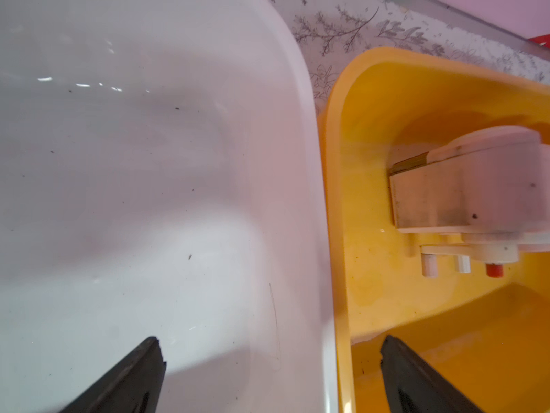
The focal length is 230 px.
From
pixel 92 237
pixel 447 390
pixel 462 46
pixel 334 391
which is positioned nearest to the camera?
pixel 447 390

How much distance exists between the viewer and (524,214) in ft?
0.459

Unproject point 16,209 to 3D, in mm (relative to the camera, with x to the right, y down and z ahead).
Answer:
(-134, 1, 120)

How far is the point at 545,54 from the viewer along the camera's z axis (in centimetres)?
33.9

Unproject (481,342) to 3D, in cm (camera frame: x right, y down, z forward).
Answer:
(22.3, 13.8, 24.5)

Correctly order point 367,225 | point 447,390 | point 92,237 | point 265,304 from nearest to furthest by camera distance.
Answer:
point 447,390 → point 92,237 → point 265,304 → point 367,225

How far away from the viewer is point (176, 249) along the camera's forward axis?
146 mm

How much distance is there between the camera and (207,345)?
150 mm

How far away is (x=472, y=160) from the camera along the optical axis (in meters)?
0.151

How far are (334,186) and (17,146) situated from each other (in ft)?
0.537

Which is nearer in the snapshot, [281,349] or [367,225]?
[281,349]

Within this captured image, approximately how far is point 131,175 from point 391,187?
8.03 inches

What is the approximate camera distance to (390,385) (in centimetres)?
9.0

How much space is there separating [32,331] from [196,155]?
12.4 centimetres

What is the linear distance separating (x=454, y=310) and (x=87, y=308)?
1.039 feet

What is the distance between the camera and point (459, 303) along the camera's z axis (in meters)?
0.241

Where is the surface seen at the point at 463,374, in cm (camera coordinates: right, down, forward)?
(17.5, 14.6, 20.9)

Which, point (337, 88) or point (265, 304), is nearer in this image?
point (337, 88)

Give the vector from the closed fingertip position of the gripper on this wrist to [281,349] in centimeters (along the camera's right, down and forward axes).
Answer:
(0.3, 3.3, 5.2)

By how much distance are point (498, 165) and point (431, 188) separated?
40mm

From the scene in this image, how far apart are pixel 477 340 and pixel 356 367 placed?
6.33 inches

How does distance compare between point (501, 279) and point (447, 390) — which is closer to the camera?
point (447, 390)

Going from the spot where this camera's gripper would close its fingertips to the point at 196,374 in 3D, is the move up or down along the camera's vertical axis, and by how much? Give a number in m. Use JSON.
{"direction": "down", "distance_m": 0.049}

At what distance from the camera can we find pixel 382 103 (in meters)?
0.165

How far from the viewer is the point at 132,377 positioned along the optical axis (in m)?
0.074

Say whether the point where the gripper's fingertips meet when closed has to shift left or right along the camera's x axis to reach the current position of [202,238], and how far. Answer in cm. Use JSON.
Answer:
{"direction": "left", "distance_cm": 4.8}

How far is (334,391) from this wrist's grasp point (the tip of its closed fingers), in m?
0.040
